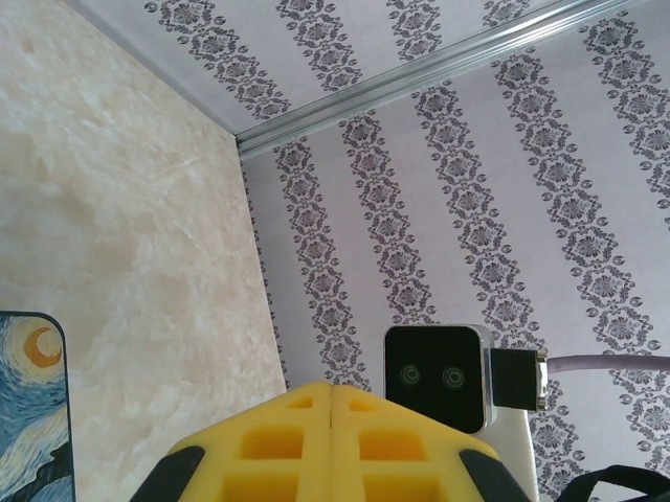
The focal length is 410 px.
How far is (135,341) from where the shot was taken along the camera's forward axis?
0.361m

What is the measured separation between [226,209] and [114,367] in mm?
313

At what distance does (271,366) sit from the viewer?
590 mm

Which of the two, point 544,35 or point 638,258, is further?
point 544,35

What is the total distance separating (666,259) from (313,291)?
51.5 cm

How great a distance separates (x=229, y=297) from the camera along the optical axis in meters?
0.537

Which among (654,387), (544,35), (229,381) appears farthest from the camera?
(544,35)

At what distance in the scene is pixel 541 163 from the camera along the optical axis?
627mm

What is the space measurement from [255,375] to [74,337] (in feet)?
0.890

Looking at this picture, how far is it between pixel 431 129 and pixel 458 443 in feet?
2.248

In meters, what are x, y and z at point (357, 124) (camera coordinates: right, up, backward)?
(0.052, 0.230, -0.732)

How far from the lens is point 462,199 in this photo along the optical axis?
65.6 cm

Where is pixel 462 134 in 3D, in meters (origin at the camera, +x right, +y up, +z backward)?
(0.219, 0.196, -0.671)

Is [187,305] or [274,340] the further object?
[274,340]

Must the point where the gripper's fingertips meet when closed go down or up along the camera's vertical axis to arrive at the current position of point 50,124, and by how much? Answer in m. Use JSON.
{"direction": "up", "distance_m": 0.143}

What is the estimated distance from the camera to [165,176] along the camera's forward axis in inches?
18.91

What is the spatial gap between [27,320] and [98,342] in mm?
136

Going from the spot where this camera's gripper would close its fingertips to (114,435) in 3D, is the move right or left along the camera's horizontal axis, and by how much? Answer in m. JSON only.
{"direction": "left", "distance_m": 0.164}

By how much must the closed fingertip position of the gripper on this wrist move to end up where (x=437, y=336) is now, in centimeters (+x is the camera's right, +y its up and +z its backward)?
(4.4, 0.1, -7.5)

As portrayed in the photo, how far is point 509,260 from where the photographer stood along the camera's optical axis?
0.620 metres

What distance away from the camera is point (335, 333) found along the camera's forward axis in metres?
0.685

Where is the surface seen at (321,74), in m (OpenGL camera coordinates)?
(-0.010, 0.292, -0.668)

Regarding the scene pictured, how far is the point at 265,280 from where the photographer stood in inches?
29.05

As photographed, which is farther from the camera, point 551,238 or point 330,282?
point 330,282

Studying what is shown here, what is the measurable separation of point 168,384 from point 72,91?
0.936 feet

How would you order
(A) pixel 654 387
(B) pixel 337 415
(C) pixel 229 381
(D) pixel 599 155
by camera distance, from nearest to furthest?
(B) pixel 337 415, (C) pixel 229 381, (A) pixel 654 387, (D) pixel 599 155

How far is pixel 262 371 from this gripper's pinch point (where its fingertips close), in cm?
48.9
